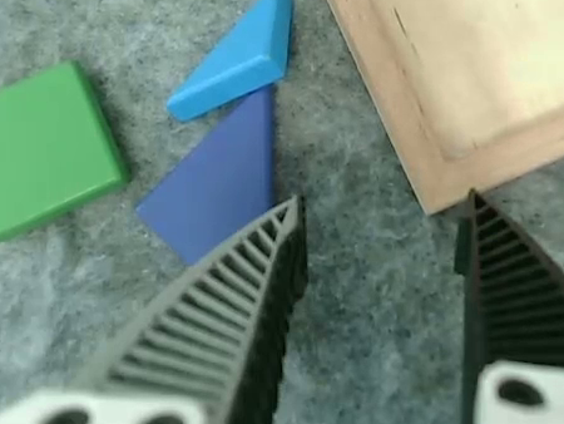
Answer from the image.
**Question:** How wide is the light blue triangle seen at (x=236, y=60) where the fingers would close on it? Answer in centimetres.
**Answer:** approx. 1.9cm

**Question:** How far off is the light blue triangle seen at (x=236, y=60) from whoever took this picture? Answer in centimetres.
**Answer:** approx. 15.2cm

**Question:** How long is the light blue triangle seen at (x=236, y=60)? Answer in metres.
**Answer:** approx. 0.039m

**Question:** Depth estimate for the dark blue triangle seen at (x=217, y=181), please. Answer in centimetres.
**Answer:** approx. 14.9cm

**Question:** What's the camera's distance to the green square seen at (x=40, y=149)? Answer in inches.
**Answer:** approx. 5.7in

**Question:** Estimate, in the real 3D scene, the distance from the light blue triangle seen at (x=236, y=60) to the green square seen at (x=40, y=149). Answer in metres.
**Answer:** approx. 0.054m

